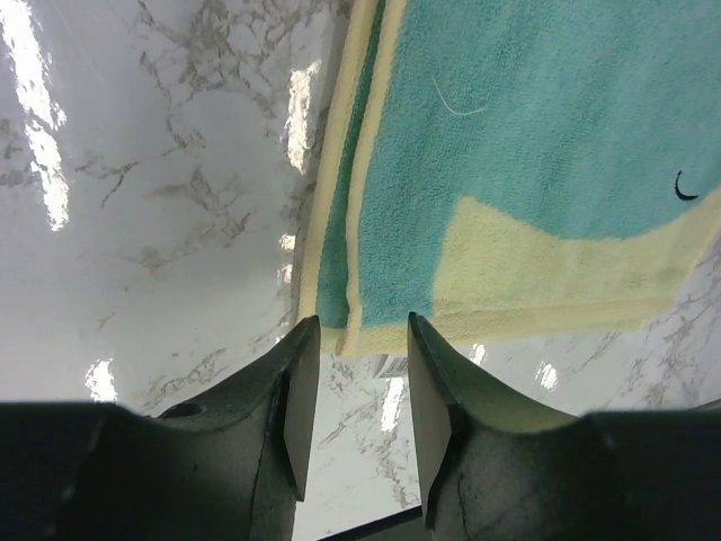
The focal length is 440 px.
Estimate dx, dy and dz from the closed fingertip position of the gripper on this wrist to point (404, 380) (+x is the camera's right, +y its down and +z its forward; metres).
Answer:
(0.021, 0.037, 0.079)

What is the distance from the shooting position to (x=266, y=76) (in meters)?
0.131

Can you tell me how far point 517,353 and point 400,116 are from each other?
0.551ft

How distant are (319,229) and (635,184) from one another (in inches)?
6.28

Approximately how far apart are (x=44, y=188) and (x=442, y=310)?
0.500 ft

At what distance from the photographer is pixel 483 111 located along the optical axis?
0.521 feet

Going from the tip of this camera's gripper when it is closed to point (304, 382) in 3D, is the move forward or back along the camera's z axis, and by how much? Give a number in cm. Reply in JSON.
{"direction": "back", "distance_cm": 3.9}

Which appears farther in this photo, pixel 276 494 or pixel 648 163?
pixel 648 163

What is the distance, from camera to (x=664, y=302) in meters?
0.283

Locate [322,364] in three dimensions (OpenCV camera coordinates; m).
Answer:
(-0.020, 0.042, 0.199)

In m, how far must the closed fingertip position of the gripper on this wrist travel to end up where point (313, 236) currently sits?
0.039

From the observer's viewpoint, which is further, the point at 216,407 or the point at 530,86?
the point at 530,86

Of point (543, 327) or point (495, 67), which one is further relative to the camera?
point (543, 327)

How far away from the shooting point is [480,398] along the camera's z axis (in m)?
0.082

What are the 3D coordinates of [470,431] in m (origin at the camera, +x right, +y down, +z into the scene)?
(0.014, 0.022, 0.062)

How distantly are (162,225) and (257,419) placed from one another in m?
0.093

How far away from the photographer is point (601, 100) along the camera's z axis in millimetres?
179

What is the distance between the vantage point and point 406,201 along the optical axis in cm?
16.5

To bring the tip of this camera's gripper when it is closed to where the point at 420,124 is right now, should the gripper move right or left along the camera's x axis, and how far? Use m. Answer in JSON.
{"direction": "right", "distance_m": 0.020}

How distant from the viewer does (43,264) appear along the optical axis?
0.132 m

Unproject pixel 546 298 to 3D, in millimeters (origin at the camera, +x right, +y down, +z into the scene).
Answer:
(93, 14, 229)

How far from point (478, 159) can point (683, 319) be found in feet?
0.855

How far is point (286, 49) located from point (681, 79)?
17.2cm

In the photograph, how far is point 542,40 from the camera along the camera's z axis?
0.154 m

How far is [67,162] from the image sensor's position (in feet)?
0.398

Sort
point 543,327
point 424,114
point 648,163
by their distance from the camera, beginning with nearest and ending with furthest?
point 424,114 → point 648,163 → point 543,327

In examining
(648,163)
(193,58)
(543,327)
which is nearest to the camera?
(193,58)
